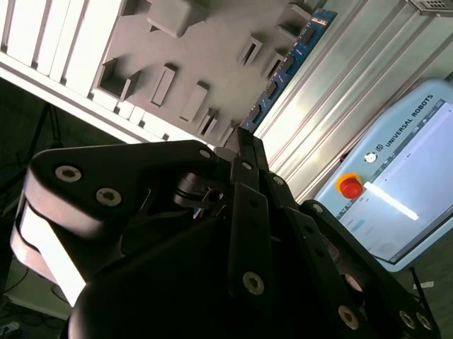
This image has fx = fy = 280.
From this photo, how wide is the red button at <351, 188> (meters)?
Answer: It measures about 0.028 m.
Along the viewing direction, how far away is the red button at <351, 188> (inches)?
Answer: The red button at <351, 188> sits about 15.5 in away.
